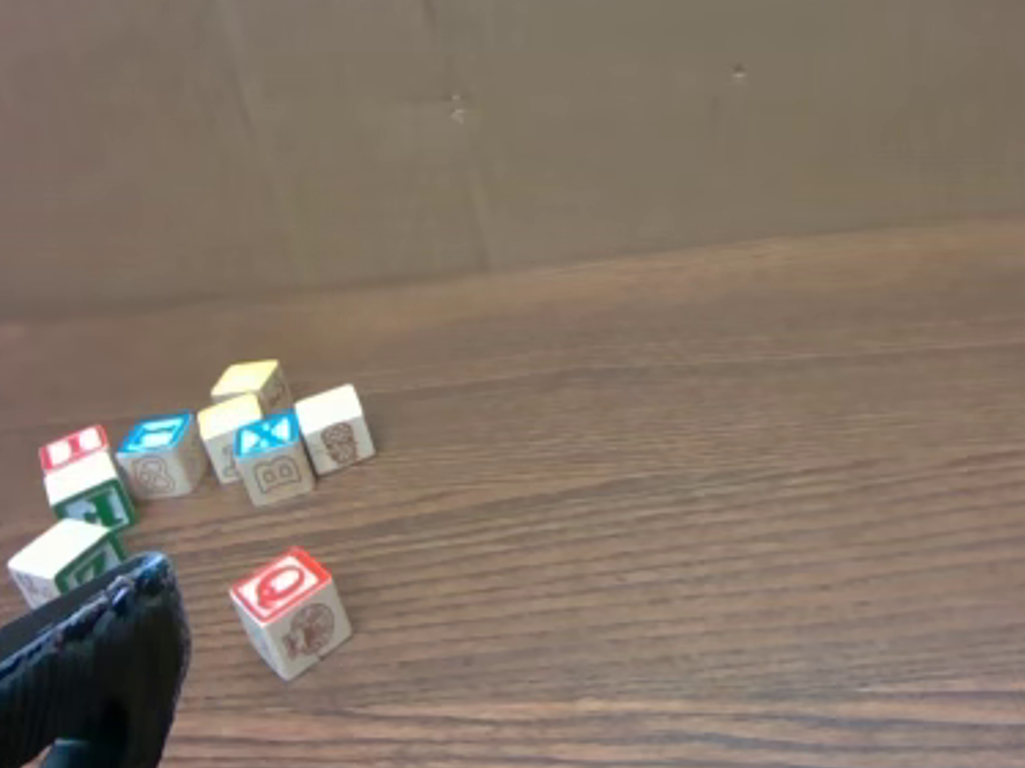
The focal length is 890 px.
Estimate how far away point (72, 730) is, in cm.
7.6
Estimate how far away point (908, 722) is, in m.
0.280
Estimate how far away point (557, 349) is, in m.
0.534
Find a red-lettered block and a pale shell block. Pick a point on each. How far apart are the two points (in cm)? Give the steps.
Red-lettered block: at (283, 599), depth ≈ 33.3 cm
Pale shell block: at (332, 421), depth ≈ 44.5 cm
Offset across the image ≈ 5.2 cm
Depth offset = 44.5 − 33.3 = 11.2 cm
Total distance = √(offset across the image² + depth offset²) = √(5.2² + 11.2²) = 12.3 cm
